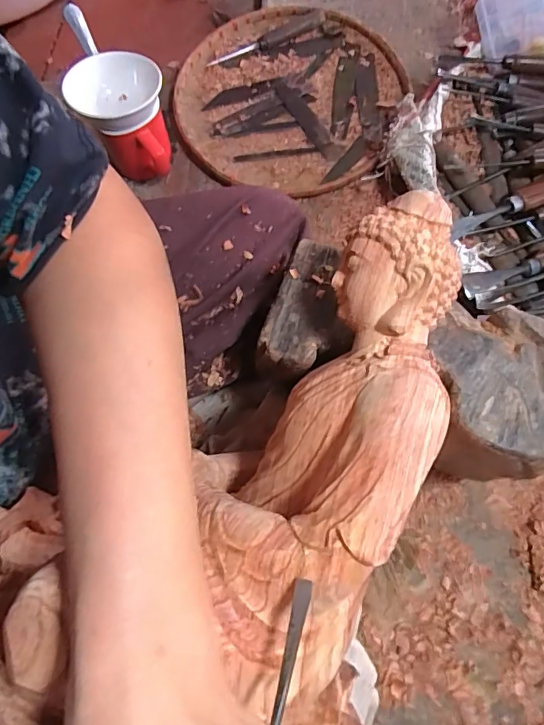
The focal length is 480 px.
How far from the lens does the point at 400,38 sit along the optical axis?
1.890 ft

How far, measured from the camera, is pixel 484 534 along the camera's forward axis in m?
0.436

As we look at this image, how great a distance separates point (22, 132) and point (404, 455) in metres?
0.219

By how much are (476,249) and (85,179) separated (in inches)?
13.55

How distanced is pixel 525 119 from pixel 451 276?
309 mm

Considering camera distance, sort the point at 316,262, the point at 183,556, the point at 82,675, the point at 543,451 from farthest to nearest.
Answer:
the point at 316,262 → the point at 543,451 → the point at 183,556 → the point at 82,675

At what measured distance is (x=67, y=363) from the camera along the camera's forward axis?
203 mm

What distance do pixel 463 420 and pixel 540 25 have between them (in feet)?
1.588

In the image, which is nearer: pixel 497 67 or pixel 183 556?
pixel 183 556

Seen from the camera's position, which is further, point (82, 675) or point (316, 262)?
point (316, 262)

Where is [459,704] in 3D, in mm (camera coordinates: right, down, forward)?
(143, 246, 414)

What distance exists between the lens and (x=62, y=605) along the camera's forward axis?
7.53 inches

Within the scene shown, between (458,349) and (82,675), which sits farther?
(458,349)

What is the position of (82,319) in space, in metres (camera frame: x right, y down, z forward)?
(-0.080, -0.022, 0.205)

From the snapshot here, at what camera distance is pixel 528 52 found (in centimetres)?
45.6

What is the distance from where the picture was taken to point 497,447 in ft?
0.966

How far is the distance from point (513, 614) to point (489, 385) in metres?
0.223

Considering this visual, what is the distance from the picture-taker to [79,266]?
0.208 metres

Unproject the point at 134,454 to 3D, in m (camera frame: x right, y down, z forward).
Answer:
(-0.051, 0.030, 0.191)

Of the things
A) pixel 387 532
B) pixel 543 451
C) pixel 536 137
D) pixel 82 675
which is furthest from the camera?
pixel 536 137

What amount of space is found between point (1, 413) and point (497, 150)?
0.493m

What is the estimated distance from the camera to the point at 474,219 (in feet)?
1.362

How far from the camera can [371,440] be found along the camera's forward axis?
0.746 ft
